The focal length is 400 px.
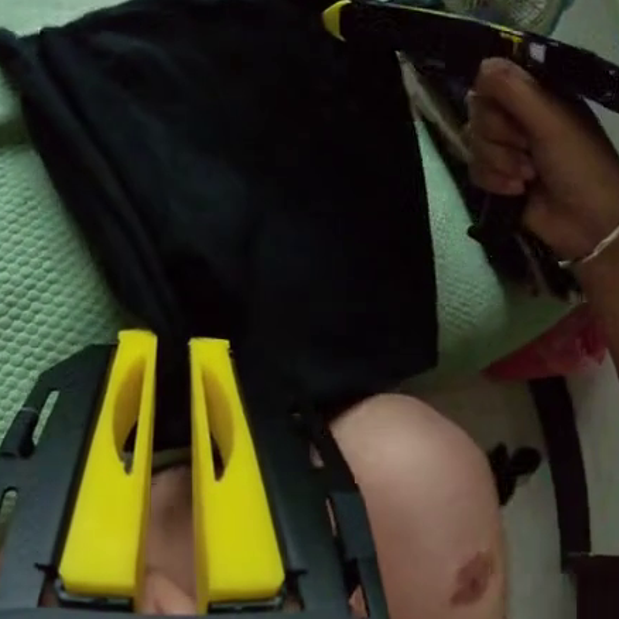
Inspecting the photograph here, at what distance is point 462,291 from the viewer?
1.288 feet

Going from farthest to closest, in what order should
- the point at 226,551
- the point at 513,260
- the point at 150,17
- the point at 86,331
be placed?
1. the point at 513,260
2. the point at 150,17
3. the point at 86,331
4. the point at 226,551

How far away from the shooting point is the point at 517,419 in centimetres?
125.5

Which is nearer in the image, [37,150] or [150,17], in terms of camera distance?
[37,150]

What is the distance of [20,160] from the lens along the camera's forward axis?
21.0 centimetres

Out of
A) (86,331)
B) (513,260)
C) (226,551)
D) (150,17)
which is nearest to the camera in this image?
(226,551)

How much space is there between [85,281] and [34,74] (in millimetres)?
159

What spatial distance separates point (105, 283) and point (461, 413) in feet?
3.58

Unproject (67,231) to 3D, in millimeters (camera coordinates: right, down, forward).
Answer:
(-147, -54, 214)

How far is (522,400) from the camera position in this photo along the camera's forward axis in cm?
128.9

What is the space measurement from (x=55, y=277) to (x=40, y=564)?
0.652 ft

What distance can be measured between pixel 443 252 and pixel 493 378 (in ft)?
3.22

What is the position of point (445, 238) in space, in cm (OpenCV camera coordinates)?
(13.7, -7.1, 39.5)

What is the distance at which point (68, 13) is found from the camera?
26.7cm

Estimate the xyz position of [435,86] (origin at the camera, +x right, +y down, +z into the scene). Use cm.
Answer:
(15.5, -24.7, 41.7)

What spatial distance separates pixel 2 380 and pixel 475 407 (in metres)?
1.20

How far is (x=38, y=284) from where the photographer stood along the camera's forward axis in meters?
0.20

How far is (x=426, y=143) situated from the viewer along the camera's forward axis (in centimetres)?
43.7

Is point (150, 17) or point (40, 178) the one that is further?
point (150, 17)

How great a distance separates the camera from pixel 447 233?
39.8cm

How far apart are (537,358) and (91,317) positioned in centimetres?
114.2

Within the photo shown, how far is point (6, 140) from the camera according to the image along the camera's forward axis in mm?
206
